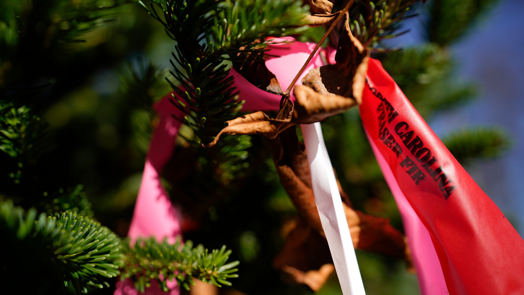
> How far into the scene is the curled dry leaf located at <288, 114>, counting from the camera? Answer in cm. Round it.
13cm
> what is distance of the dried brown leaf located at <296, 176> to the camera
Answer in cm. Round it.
16cm
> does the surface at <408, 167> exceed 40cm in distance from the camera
No
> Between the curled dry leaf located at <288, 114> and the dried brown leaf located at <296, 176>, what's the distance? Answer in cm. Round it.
4cm
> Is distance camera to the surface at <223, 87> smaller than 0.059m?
No
